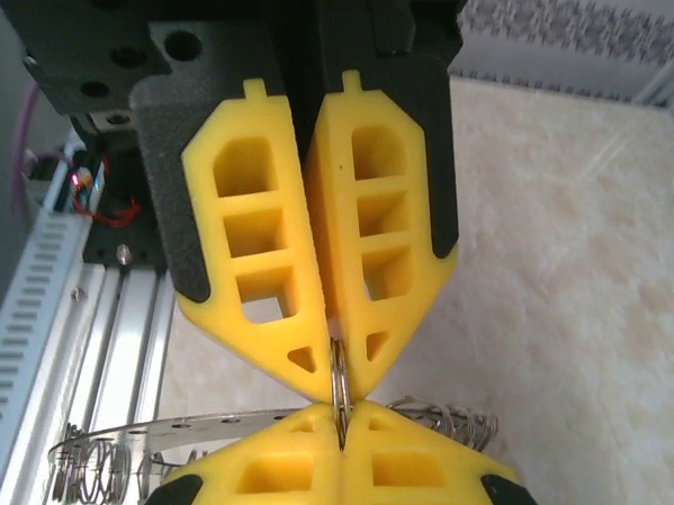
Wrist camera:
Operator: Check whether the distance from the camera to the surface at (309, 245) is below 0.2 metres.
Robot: Yep
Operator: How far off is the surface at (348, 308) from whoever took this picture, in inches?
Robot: About 3.4 inches.
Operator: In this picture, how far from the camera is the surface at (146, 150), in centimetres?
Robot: Somewhere near 7.4 centimetres.
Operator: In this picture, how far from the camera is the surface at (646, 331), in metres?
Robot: The camera is 0.458 metres from the surface at (646, 331).
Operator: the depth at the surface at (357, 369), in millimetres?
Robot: Roughly 88 millimetres from the viewpoint.
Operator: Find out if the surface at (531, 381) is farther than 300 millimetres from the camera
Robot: Yep
